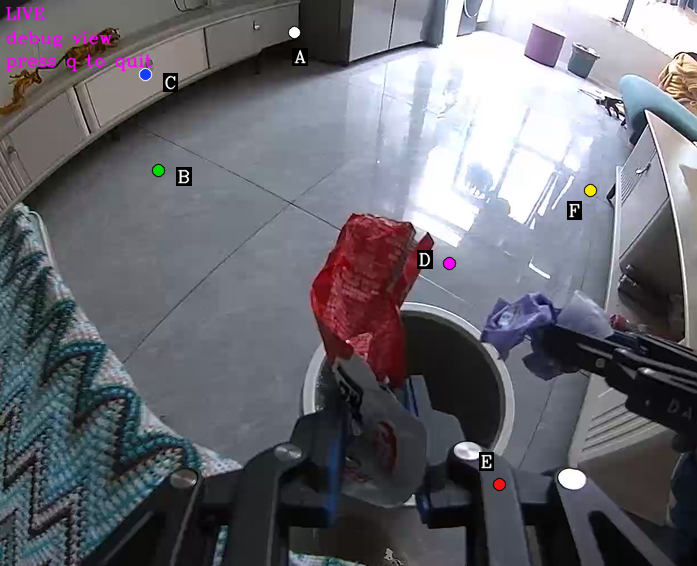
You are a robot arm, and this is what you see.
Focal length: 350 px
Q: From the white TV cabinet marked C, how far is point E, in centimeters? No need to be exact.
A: Just about 156 cm.
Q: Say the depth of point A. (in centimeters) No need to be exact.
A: About 149 cm from the camera.
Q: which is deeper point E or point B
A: My answer is point B.
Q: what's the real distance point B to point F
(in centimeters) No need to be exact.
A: I'd say 163 cm.
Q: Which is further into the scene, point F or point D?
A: The farther one is point F.
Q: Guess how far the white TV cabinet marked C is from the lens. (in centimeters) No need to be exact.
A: It's roughly 102 cm from the lens.
